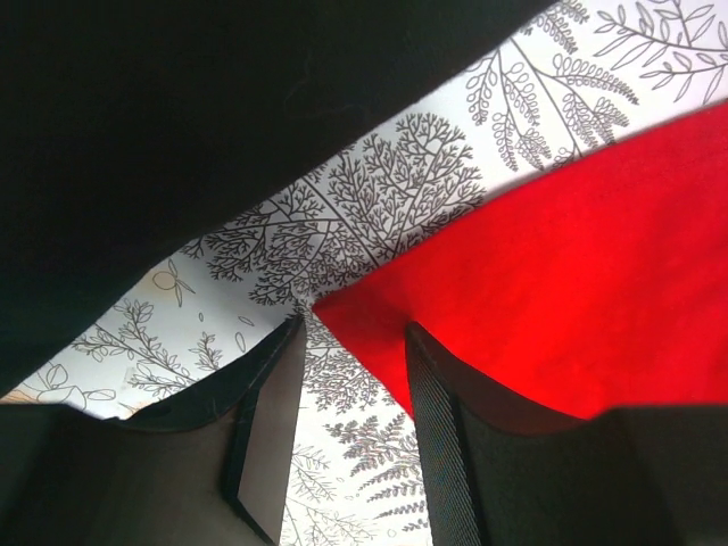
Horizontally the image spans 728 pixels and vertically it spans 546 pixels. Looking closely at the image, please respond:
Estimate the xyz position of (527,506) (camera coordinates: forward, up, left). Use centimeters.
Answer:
(5.0, -2.6, -1.9)

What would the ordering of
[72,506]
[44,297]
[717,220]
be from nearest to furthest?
[72,506] → [44,297] → [717,220]

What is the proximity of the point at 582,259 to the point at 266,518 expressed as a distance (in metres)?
0.121

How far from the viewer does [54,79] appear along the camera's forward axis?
55 mm

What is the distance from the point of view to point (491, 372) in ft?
0.550

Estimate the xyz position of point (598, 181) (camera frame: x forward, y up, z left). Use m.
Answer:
(0.130, 0.028, -0.071)

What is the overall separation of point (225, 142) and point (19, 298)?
0.059 meters

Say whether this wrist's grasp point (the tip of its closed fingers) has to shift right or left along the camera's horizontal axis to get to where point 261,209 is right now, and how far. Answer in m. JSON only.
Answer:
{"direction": "left", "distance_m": 0.025}

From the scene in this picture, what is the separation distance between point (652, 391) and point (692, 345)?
0.081 ft

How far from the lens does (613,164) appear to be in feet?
0.417

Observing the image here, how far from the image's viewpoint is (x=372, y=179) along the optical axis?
12.4 cm

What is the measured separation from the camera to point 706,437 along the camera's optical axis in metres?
0.032

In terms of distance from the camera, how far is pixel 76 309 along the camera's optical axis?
96 mm

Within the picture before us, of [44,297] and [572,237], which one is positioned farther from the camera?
[572,237]

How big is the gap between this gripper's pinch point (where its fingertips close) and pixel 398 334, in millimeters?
18

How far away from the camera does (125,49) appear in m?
0.053

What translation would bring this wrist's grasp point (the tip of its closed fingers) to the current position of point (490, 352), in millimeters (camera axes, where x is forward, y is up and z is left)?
(14, -9, -51)

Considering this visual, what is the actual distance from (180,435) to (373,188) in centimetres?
9.2

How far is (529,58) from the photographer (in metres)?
0.110

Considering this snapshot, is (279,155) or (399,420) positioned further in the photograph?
(399,420)

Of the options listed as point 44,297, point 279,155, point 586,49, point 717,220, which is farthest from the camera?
point 717,220

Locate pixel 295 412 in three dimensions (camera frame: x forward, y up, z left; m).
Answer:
(0.129, -0.039, 0.017)

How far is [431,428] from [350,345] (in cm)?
6.8

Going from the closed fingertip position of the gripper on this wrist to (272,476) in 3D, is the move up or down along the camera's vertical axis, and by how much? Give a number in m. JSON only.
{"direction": "down", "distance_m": 0.025}

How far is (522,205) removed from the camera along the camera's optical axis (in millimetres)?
132

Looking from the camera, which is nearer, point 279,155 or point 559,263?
point 279,155
